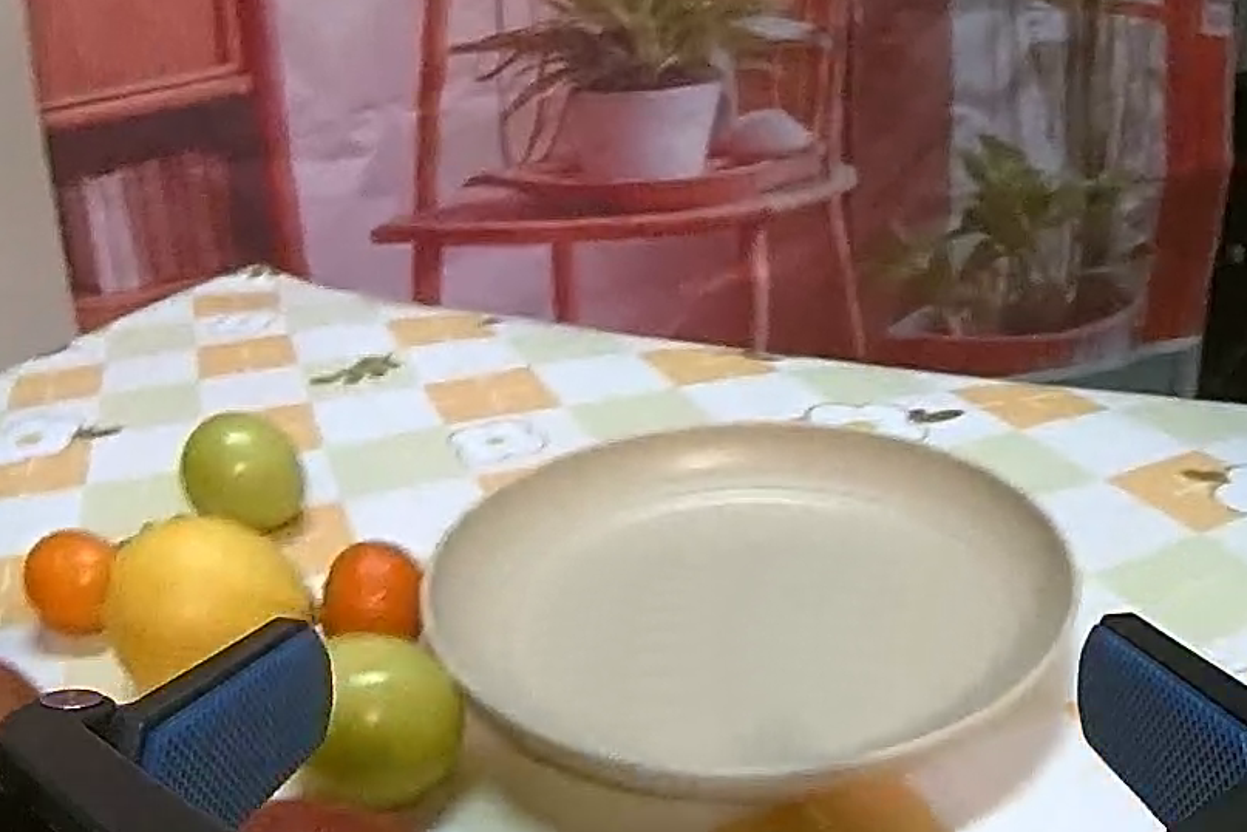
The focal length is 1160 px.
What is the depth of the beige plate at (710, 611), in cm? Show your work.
Physical size ~ 18.9 cm
Opposite edges: (425, 620), (1074, 602)
Size in pixels = sqrt((1074 - 425)**2 + (620 - 602)**2) = 649 px
Distance = focal length * physical size / size in pixels = 1160 * 18.9 / 649 = 33.8 cm
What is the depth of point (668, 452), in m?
0.424
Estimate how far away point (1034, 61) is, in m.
1.147
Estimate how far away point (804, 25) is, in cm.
104.8
